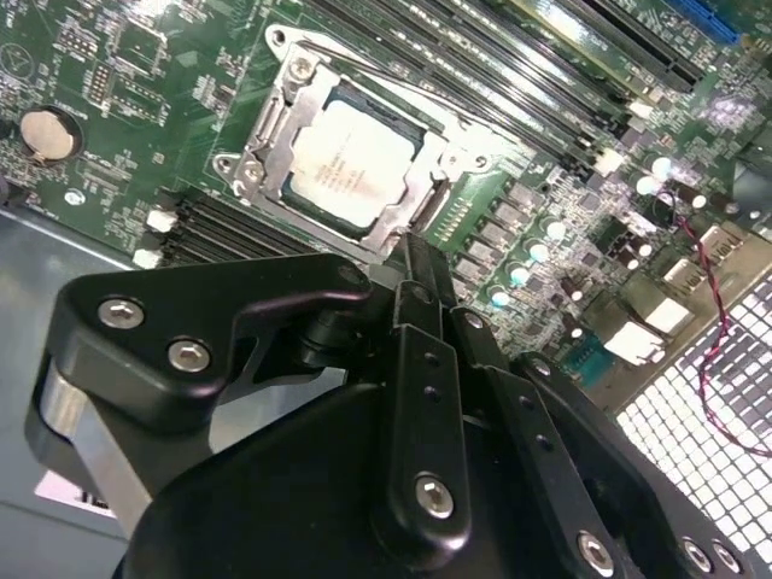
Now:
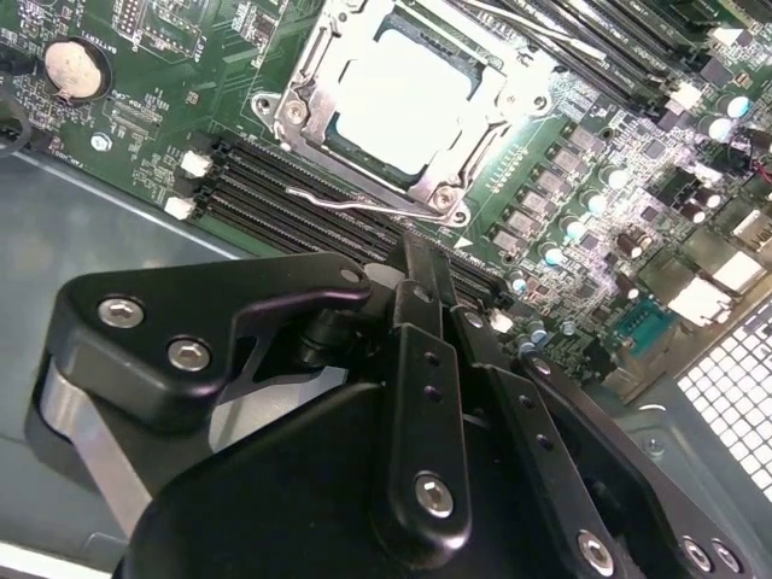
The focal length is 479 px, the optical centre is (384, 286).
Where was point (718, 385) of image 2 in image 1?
[650, 421]
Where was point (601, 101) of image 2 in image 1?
[538, 159]
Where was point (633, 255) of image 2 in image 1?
[574, 298]
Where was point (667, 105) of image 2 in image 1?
[594, 167]
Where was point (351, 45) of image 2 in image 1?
[302, 113]
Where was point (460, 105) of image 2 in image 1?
[405, 165]
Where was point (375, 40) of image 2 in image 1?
[323, 109]
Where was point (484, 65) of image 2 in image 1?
[425, 130]
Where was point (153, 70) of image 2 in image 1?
[122, 134]
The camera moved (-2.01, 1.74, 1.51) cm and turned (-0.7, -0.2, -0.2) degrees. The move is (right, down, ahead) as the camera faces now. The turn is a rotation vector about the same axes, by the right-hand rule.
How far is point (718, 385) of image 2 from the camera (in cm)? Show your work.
In image 1: (650, 421)
Lens distortion: small
Corrected for the turn = (650, 421) rotated by (0.7, 0.2, 0.2) degrees = (651, 416)
Disparity in x = 651 - 718 = -67 px
Pixels from centre = 651 - 384 = 267 px
Depth = (focal length · move right - pixels from centre · move ahead) / disparity = (479 · (-2.01) - 267 · 1.51) / (-67) = (-962.79 - 403.17) / (-67) = -1365.96 / (-67) = 20.4 cm
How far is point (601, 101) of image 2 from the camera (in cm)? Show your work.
In image 1: (538, 159)
Lens distortion: small
Corrected for the turn = (538, 159) rotated by (0.7, 0.2, 0.2) degrees = (541, 153)
Disparity in x = 541 - 601 = -60 px
Pixels from centre = 541 - 384 = 157 px
Depth = (focal length · move right - pixels from centre · move ahead) / disparity = (479 · (-2.01) - 157 · 1.51) / (-60) = (-962.79 - 237.07) / (-60) = -1199.86 / (-60) = 20.0 cm
